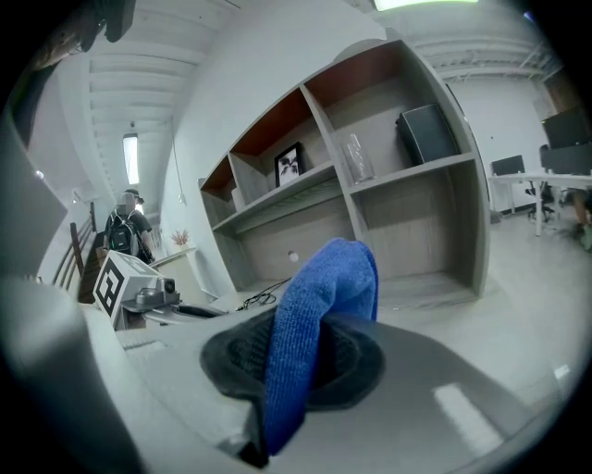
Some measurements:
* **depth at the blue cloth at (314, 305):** 80 mm
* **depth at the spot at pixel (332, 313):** 88 mm
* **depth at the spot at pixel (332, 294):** 86 mm
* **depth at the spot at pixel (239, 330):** 64 mm
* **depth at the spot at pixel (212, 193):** 655 mm
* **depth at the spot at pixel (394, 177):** 204 mm
